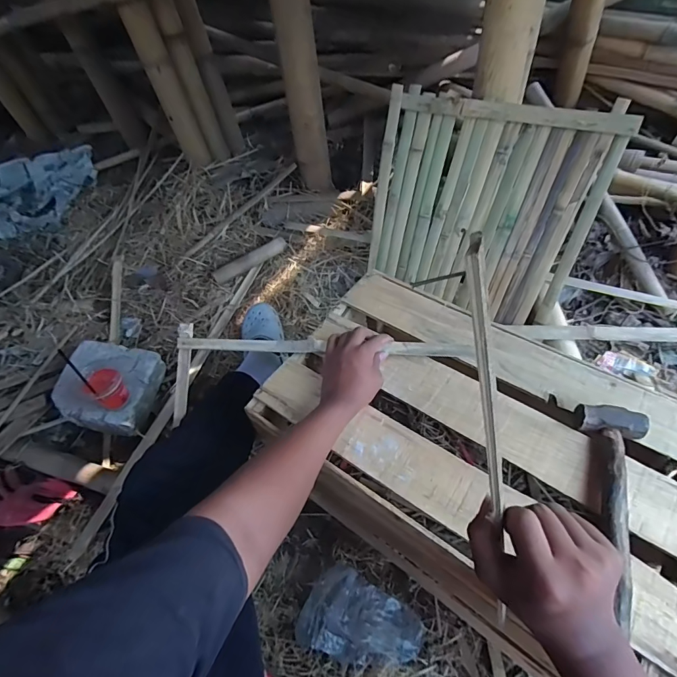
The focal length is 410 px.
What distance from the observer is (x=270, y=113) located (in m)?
1.596

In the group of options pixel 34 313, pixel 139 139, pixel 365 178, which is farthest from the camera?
pixel 139 139

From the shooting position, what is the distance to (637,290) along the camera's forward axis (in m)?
1.024

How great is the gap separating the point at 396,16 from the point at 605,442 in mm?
1504

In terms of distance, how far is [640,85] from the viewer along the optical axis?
4.222 ft

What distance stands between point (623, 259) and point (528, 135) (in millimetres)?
462

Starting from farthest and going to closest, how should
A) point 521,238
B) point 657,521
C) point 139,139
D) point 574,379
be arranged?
point 139,139 > point 521,238 > point 574,379 > point 657,521

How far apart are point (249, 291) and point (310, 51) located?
0.645m

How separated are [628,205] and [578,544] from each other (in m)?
1.167

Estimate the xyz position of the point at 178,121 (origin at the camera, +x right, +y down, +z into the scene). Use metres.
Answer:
(-0.515, -0.699, 1.321)

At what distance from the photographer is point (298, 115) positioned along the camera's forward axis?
1.170 m

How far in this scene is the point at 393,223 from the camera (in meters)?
1.046

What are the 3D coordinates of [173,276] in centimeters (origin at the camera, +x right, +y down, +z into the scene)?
(-49.1, -18.6, 121.1)

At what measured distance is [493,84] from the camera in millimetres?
843

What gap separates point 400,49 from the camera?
143.5 cm

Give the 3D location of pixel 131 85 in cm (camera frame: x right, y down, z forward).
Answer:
(-79.4, -96.8, 157.2)

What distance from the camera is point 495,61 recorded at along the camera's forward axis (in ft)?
2.675

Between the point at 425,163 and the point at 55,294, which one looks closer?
the point at 425,163

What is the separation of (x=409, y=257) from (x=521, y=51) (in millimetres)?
466

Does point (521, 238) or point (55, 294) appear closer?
point (521, 238)

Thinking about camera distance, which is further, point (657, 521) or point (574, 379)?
point (574, 379)

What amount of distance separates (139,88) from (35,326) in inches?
41.71

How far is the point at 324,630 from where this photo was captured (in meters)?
0.657
